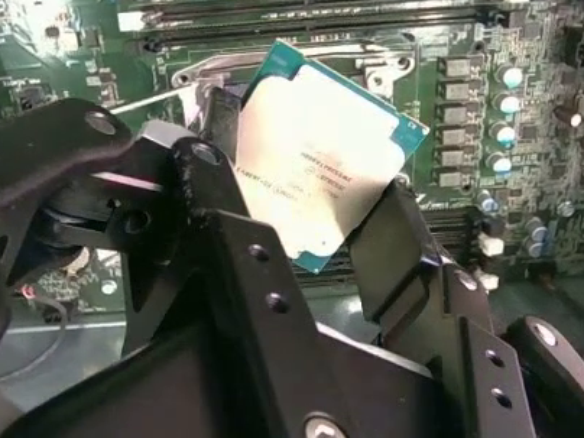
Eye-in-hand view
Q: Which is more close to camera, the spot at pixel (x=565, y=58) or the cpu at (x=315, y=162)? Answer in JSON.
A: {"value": "cpu at (x=315, y=162)"}
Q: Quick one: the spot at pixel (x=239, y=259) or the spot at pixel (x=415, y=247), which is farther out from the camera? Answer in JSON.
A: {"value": "spot at pixel (x=415, y=247)"}
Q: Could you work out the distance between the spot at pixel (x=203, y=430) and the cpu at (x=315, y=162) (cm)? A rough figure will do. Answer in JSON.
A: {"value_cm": 9}
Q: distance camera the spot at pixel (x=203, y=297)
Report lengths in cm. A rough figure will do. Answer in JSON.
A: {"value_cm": 9}
